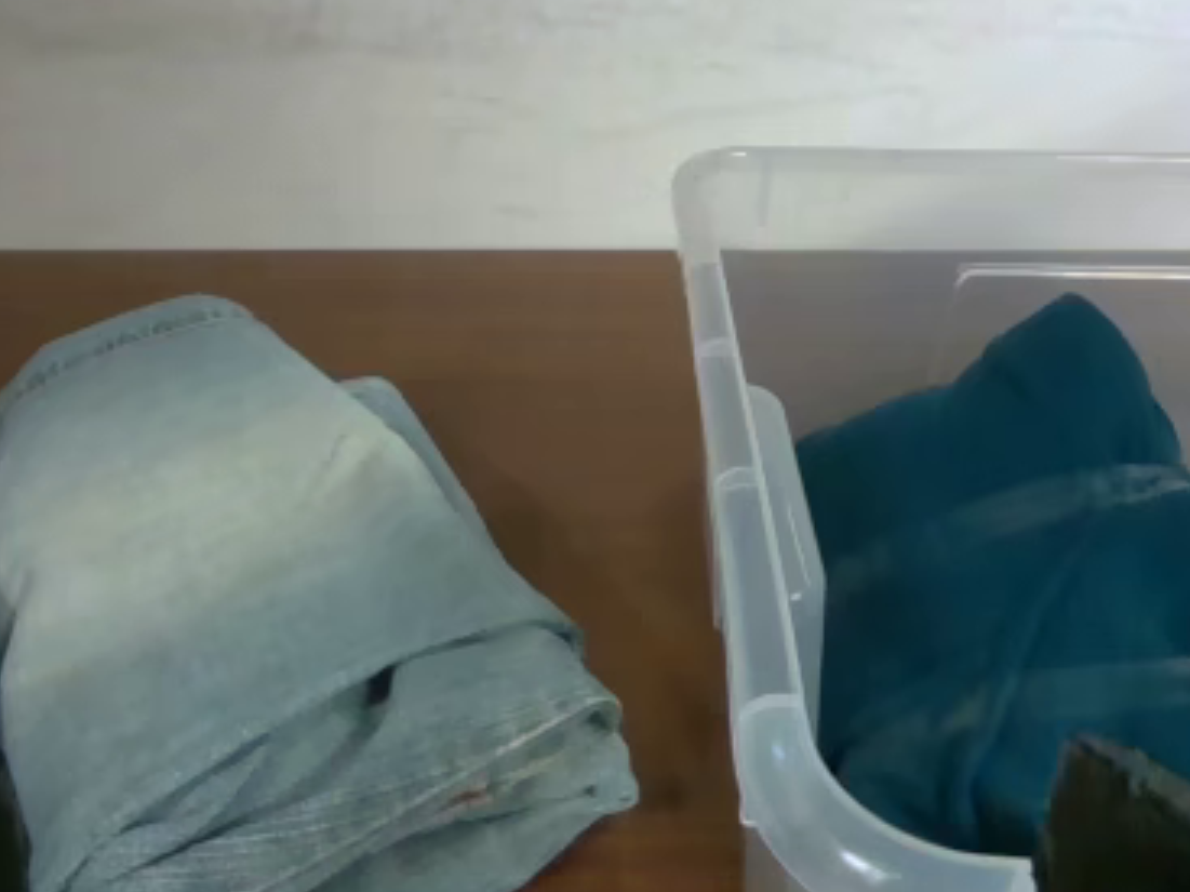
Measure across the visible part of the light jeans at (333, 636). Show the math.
Real size ≈ 15.0 cm
Endpoints: (2, 683), (551, 606)
Size in the image = √((551 − 2)² + (683 − 606)²) = 554 px
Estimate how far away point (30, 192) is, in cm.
61.8
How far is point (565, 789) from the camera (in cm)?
27.1
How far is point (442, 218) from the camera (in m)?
0.62
